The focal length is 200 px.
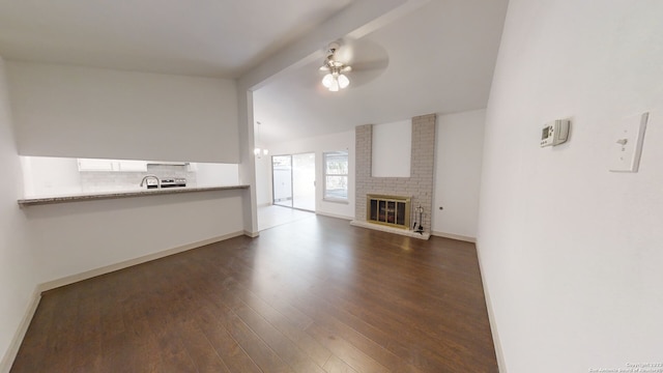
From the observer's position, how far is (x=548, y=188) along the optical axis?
0.88 m

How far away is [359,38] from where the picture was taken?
229 cm

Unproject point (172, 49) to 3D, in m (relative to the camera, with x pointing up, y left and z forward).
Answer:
(1.69, 1.95, 2.50)

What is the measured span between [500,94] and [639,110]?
6.64 ft

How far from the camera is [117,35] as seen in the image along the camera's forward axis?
214 cm

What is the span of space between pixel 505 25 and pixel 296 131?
4775 mm

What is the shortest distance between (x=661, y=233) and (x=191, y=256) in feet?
13.6

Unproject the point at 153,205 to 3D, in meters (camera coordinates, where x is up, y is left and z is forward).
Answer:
(-0.29, 2.71, 3.11)

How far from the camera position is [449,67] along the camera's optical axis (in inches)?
112

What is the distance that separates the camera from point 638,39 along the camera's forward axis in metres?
0.48

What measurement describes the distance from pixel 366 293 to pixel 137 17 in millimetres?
3622

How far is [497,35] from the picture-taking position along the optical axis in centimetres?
224

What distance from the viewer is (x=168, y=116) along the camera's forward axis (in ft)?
10.4

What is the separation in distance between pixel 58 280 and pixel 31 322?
0.77m

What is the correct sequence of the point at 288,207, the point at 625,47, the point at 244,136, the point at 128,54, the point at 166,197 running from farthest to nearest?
the point at 288,207, the point at 244,136, the point at 166,197, the point at 128,54, the point at 625,47

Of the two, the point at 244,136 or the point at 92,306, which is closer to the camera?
the point at 92,306

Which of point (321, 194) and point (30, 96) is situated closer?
point (30, 96)

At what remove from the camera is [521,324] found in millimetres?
1103

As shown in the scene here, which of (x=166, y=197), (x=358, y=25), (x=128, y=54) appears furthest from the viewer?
(x=166, y=197)

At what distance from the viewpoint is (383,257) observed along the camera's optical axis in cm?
313

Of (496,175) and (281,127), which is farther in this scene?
(281,127)

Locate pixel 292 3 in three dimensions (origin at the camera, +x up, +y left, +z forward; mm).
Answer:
(1817, 386, 2023)

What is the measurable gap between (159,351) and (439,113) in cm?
500
